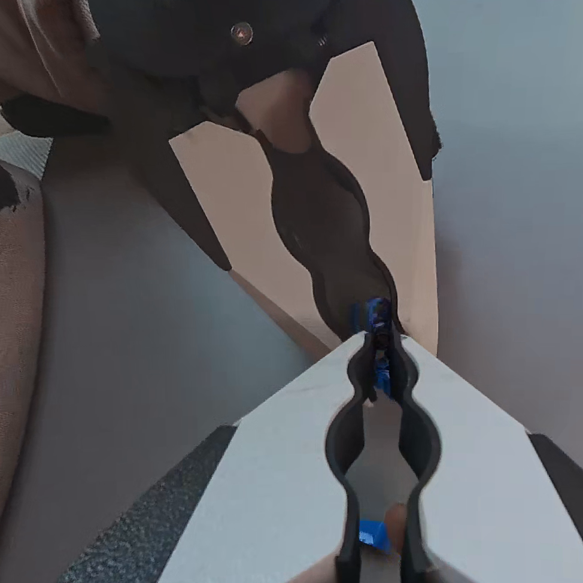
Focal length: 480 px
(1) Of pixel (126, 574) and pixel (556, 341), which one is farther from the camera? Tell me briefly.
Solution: Of pixel (556, 341) and pixel (126, 574), the more remote from the camera is pixel (556, 341).
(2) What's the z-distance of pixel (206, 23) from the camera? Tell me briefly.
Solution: Seen from the camera, pixel (206, 23) lies at a depth of 15.6 cm.
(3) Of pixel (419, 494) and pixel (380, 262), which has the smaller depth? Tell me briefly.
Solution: Pixel (419, 494) and pixel (380, 262) differ in depth, and the closer of them is pixel (419, 494).
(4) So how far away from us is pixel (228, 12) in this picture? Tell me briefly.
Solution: In camera coordinates, pixel (228, 12) has a depth of 15.4 cm.
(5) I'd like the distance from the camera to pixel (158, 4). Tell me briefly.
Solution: The estimated depth of pixel (158, 4) from the camera is 15.8 cm.
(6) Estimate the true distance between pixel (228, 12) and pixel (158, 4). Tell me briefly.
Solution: In the real scene, pixel (228, 12) and pixel (158, 4) are separated by 1.9 cm, point to point.
